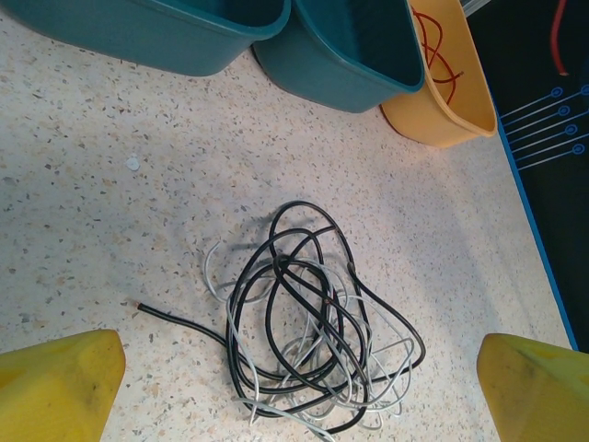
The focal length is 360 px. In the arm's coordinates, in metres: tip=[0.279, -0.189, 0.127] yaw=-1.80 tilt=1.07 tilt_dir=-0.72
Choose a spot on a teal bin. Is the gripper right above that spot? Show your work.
Teal bin: at (334, 51)
Spot straight below the gripper: (146, 361)
Error right in the image ≈ 0.066 m
Error up in the image ≈ 0.195 m
Image right, in the arm's axes = (cos(yaw), sin(yaw)) = (cos(-1.80), sin(-1.80)) = (-0.227, -0.974)
Image up, in the arm's axes = (-sin(yaw), cos(yaw)) = (0.974, -0.227)
Move = error right × image right + error up × image up = 0.066 × (-0.227, -0.974) + 0.195 × (0.974, -0.227) = (0.175, -0.109) m
New position = tip + move = (0.279, -0.189) + (0.175, -0.109) = (0.454, -0.298) m
Distance to move = √(0.175² + (-0.109)²) = 0.206 m
Lined up (within 0.02 m)? 0.206 ≥ 0.02, so no
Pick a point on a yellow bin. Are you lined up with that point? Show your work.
Yellow bin: at (420, 115)
Spot straight below the gripper: (146, 361)
Error right in the image ≈ 0.217 m
Error up in the image ≈ 0.237 m
Image right, in the arm's axes = (cos(yaw), sin(yaw)) = (cos(-1.80), sin(-1.80)) = (-0.227, -0.974)
Image up, in the arm's axes = (-sin(yaw), cos(yaw)) = (0.974, -0.227)
Move = error right × image right + error up × image up = 0.217 × (-0.227, -0.974) + 0.237 × (0.974, -0.227) = (0.182, -0.265) m
New position = tip + move = (0.279, -0.189) + (0.182, -0.265) = (0.461, -0.454) m
Distance to move = √(0.182² + (-0.265)²) = 0.321 m
Lined up (within 0.02 m)? 0.321 ≥ 0.02, so no
